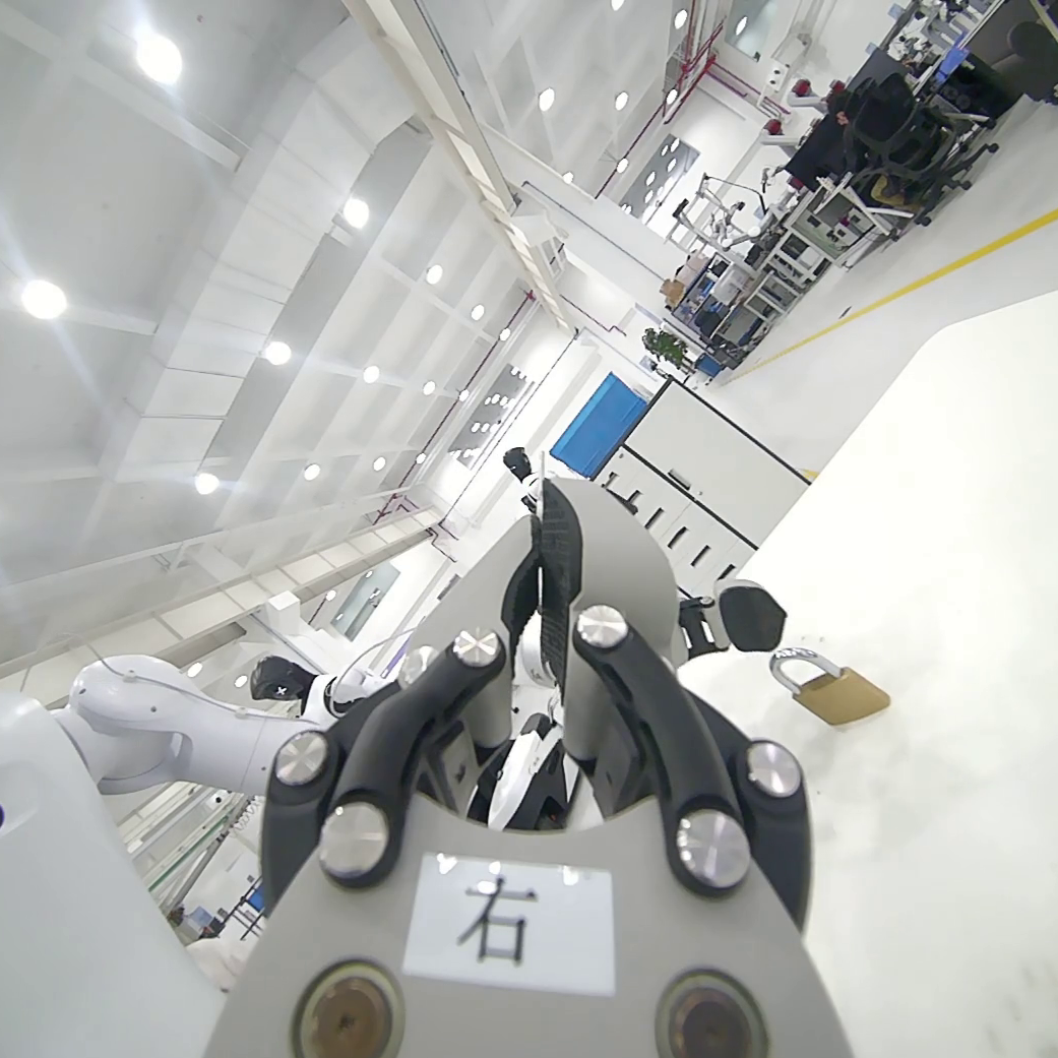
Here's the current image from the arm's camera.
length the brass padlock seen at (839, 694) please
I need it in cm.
6.3 cm

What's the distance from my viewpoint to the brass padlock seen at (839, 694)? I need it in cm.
28.6 cm

